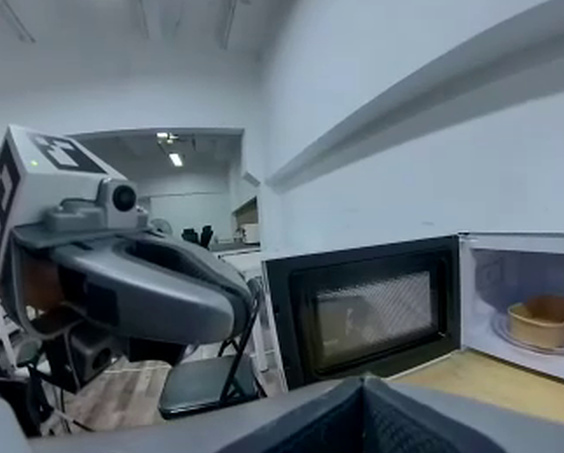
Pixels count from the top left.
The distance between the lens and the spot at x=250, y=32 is 9.6 ft.
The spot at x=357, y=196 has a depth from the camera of 4.8 ft.
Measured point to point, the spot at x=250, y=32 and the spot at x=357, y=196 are 9.0 ft apart.
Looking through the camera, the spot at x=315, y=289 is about 1.3 ft away.
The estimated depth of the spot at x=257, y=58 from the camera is 11.0 ft.
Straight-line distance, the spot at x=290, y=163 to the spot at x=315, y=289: 6.4 ft.
